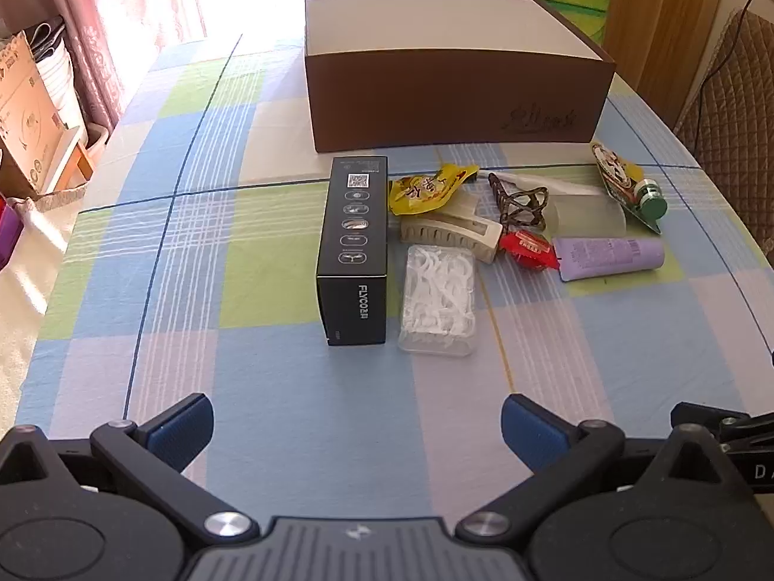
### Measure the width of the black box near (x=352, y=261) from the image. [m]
Around 0.042 metres

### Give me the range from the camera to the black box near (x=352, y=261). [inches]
Around 10.7 inches

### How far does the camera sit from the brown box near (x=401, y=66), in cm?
Around 38.3 centimetres

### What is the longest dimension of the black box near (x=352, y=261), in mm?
Around 144 millimetres

